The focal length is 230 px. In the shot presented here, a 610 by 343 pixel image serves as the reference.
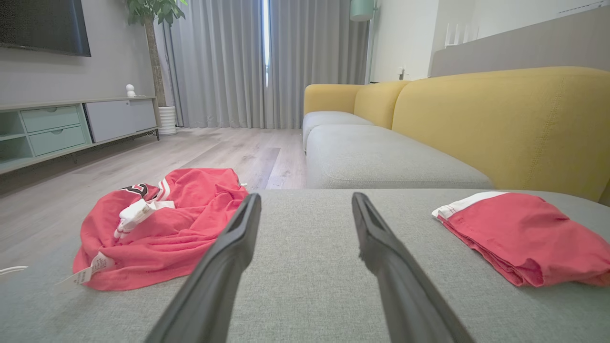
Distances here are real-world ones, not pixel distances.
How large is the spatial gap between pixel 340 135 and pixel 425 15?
145.9 cm

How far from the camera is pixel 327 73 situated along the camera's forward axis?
350.9 centimetres

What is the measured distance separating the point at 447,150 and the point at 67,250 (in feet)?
4.007

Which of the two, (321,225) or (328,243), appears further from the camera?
(321,225)

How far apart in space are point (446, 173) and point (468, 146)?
283mm

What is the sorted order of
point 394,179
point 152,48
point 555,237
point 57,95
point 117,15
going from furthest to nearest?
point 152,48
point 117,15
point 57,95
point 394,179
point 555,237

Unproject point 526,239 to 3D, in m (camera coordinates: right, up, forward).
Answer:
(0.267, -0.070, 0.270)

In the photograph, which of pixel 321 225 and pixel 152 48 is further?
pixel 152 48

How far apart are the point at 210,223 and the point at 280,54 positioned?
11.908ft

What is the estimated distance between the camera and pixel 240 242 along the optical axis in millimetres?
74

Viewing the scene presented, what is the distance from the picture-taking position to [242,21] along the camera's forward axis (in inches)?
127.73

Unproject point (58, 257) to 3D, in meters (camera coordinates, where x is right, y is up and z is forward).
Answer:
(-0.341, -0.104, 0.303)

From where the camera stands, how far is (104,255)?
256 millimetres

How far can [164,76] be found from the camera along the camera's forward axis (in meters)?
3.384

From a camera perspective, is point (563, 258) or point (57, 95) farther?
point (57, 95)

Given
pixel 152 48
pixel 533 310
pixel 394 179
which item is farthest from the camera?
pixel 152 48

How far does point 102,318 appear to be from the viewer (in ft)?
0.693

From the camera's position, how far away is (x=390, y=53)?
2542mm

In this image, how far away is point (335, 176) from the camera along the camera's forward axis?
2.345 ft

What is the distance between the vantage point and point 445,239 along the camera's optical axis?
31.8 cm

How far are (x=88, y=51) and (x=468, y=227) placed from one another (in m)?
3.023

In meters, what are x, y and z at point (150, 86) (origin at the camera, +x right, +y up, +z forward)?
(-2.044, 1.257, 3.018)

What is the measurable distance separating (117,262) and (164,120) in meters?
3.193
